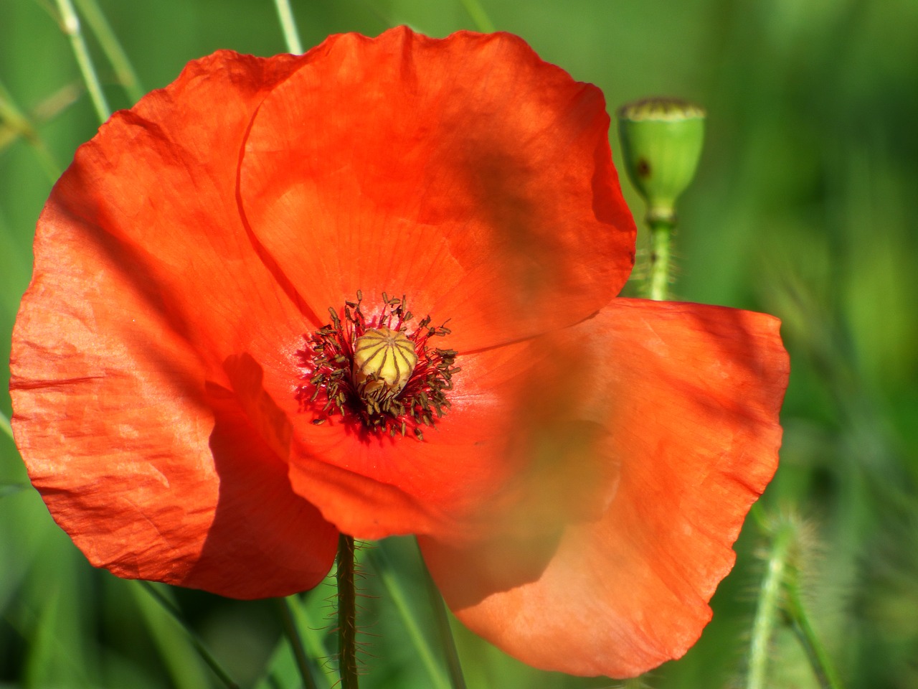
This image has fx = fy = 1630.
Width of the dark red ring at flower center please. In centimeters, please.
-> 1.4 centimeters
